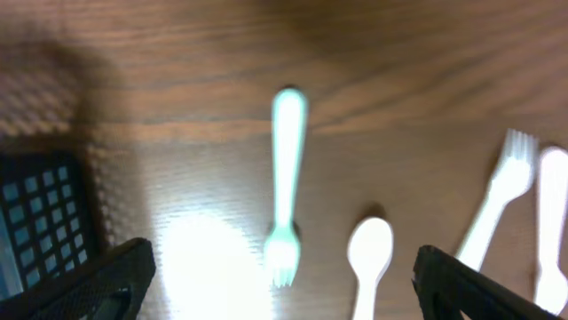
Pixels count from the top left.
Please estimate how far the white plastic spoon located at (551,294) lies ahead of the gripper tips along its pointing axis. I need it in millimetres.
Looks like 115 millimeters.
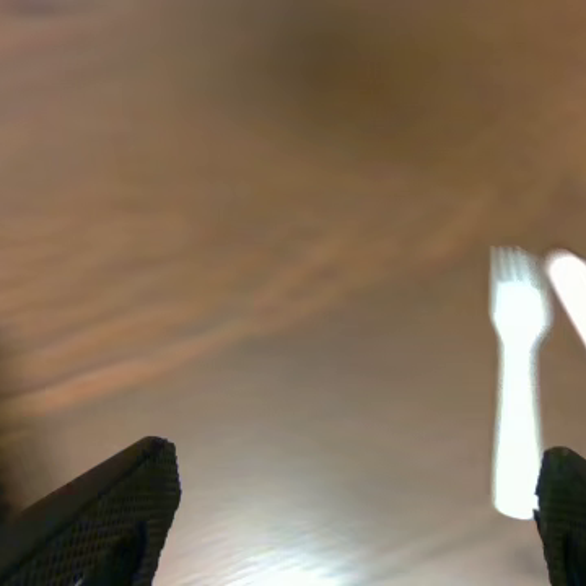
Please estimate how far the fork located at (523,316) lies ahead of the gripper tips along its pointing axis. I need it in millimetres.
Looks like 218 millimeters.
